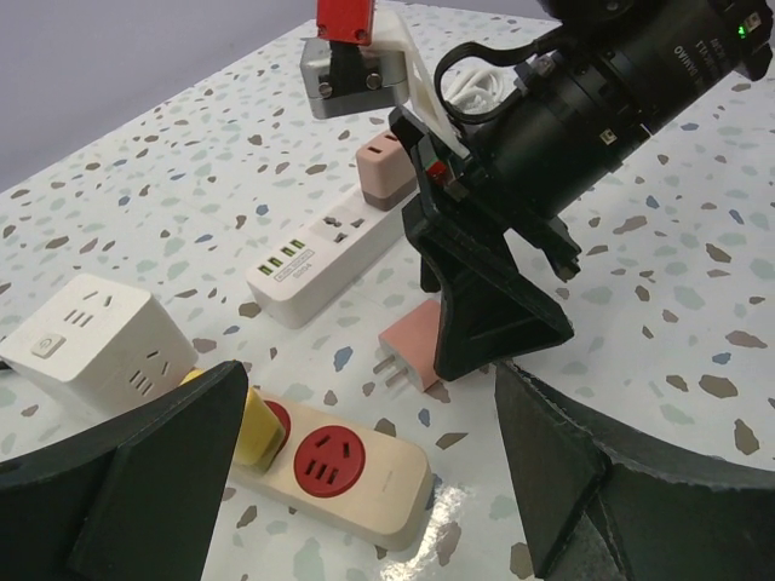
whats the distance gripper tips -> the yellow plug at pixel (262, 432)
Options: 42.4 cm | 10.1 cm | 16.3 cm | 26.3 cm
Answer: 10.1 cm
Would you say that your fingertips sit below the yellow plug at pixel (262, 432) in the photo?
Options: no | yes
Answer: no
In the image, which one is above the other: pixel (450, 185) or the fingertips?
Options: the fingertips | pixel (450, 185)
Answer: pixel (450, 185)
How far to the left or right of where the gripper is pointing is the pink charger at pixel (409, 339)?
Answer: Right by 1.8 cm
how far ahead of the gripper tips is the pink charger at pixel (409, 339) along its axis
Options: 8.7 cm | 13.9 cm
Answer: 8.7 cm
